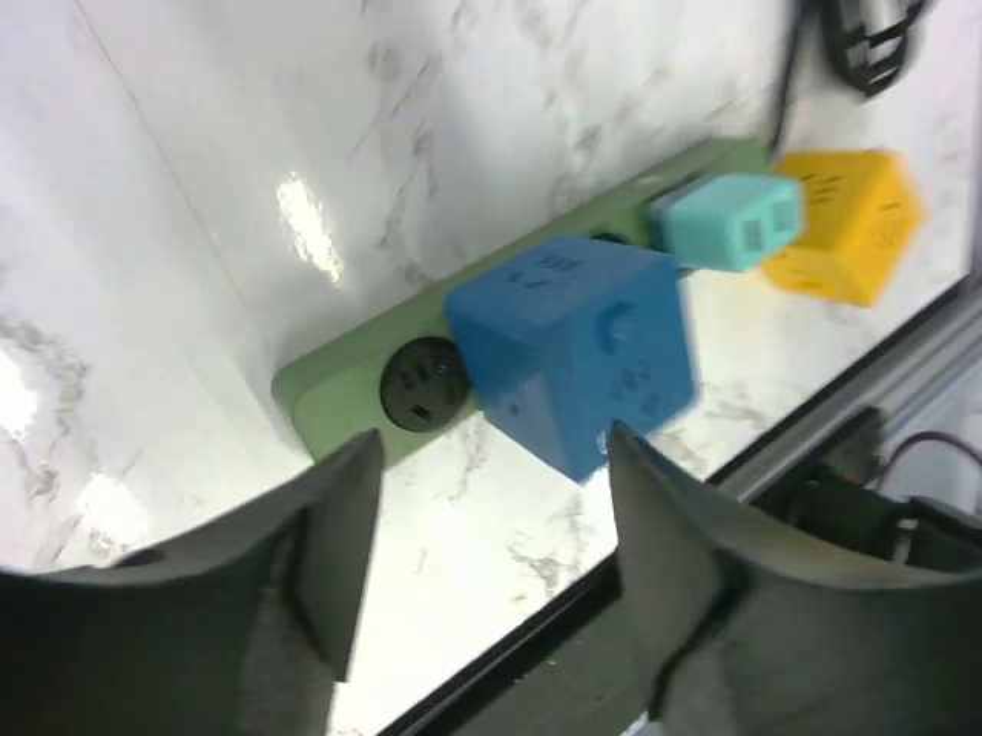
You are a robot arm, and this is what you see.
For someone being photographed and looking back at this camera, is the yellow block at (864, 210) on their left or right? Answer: Left.
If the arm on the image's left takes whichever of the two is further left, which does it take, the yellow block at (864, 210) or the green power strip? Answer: The green power strip.
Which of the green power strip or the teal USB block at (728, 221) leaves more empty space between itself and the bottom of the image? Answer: The teal USB block.
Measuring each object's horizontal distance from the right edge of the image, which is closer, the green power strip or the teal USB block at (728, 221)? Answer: The teal USB block.
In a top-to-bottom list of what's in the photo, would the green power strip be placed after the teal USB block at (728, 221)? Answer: Yes.
